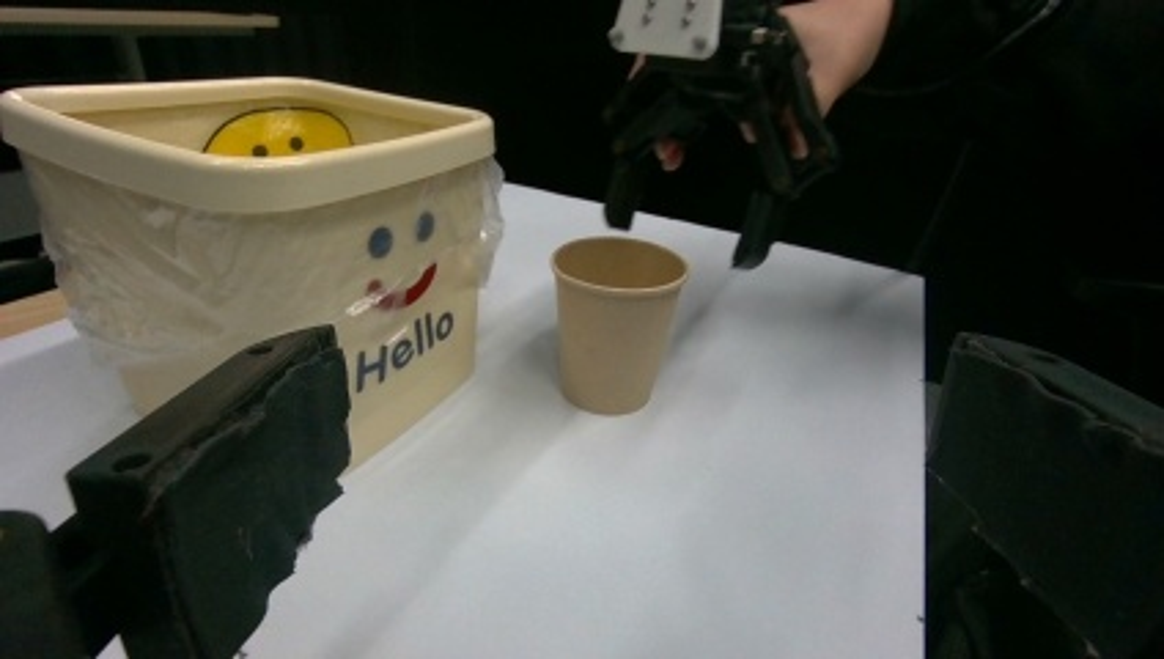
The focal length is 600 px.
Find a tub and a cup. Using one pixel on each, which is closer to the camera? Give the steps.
Tub: pixel (259, 234), depth ≈ 20.8 cm
Cup: pixel (619, 322), depth ≈ 29.6 cm
Comparison: 20.8 < 29.6
Answer: tub
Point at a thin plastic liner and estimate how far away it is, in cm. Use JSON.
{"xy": [152, 295], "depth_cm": 23.4}
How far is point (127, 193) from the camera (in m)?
0.217
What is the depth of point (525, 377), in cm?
36.1
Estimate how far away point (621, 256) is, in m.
0.349
